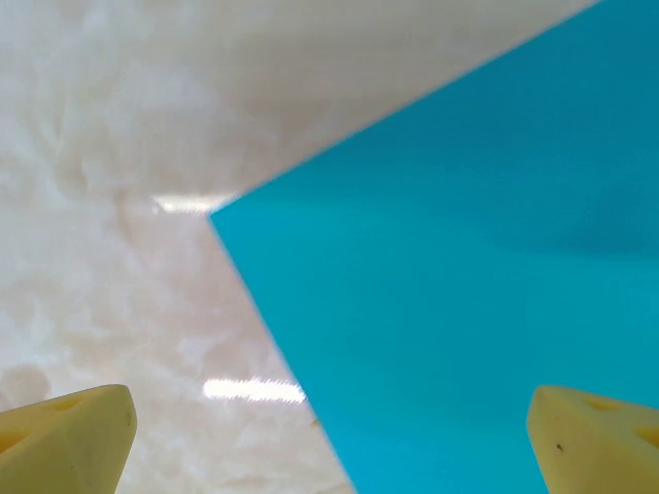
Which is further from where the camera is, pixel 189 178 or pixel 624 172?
pixel 189 178

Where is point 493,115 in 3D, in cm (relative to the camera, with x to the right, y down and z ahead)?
(5.0, -4.2, 12.4)

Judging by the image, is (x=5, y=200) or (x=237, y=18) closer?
(x=237, y=18)

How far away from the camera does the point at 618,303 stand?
5.10 inches

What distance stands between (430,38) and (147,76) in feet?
0.314

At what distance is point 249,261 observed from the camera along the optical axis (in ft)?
0.487

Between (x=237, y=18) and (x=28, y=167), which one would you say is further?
(x=28, y=167)

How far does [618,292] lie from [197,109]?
0.500 feet

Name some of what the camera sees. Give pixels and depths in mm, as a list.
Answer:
- sheet (463, 278): 136 mm

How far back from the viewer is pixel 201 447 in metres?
0.171

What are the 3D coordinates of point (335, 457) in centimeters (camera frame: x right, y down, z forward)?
(0.2, 8.2, 16.1)

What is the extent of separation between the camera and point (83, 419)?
7.6cm

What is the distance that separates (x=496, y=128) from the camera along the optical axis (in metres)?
0.125

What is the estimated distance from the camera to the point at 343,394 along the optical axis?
0.154 metres

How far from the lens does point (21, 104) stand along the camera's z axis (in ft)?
0.493

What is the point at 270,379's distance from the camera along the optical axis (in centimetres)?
15.8

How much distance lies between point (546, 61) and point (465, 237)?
0.057 m

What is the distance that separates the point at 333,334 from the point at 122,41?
12.7cm
